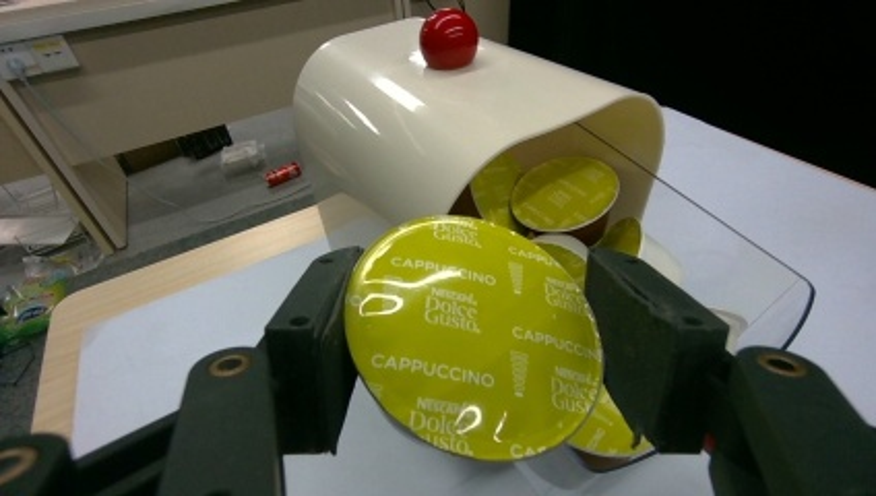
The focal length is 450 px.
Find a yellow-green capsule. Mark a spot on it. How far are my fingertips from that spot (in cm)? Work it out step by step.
Where the fingertips would meet: at (478, 273), depth ≈ 11.2 cm
Yellow-green capsule: at (472, 337), depth ≈ 8.5 cm
Ahead = object depth - fingertip depth = 8.5 - 11.2 = -2.7 cm
Right of the fingertips ≈ -0.4 cm
Down from the fingertips ≈ 1.1 cm
Total distance = √(ahead² + right² + down²) = √((-2.7)² + (-0.4)² + 1.1²) = 2.9 cm
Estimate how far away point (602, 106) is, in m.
0.160
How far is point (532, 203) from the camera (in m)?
0.227
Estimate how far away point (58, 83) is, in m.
1.249
